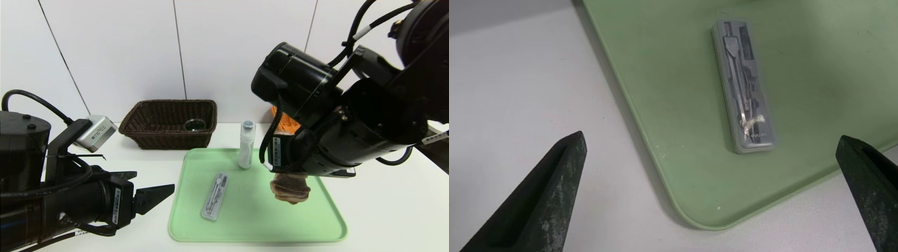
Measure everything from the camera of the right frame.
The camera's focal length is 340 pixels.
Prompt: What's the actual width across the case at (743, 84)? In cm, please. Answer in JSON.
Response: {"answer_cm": 3.5}

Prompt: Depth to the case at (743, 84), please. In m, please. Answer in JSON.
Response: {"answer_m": 0.287}

